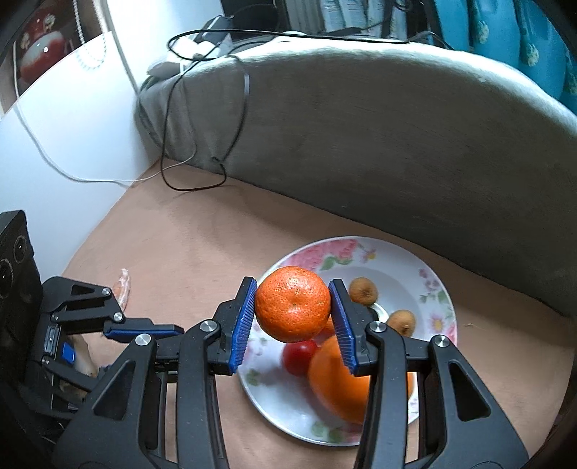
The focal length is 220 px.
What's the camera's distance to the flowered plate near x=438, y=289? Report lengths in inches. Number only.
5.9
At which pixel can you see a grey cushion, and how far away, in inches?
x=397, y=144, 5.9 in
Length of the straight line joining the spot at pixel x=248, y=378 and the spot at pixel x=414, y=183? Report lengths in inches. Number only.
8.2
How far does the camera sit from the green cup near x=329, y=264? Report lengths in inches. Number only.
Not found.
